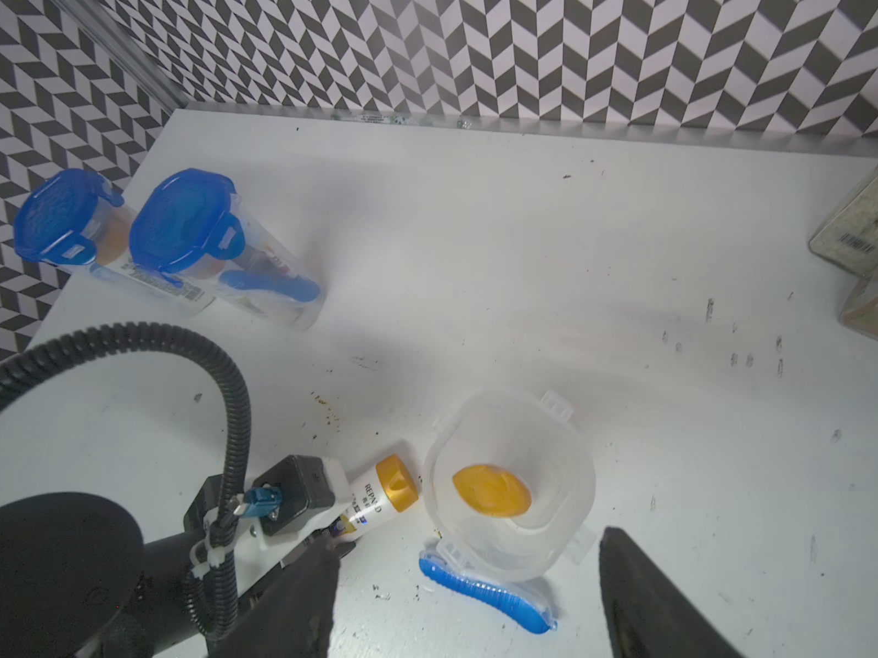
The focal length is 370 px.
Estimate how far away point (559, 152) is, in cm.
40.5
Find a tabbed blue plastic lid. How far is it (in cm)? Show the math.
Position in the image: (53, 217)
Opposite edges: (43, 260), (89, 172)
Size in the image = sqrt((89 - 43)^2 + (260 - 172)^2) = 99 px
Actual size: about 8.0 cm
Depth = focal length * actual size / size in the image = 370 * 8.0 / 99 = 29.9 cm
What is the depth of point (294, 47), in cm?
45.0
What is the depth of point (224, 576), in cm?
18.2
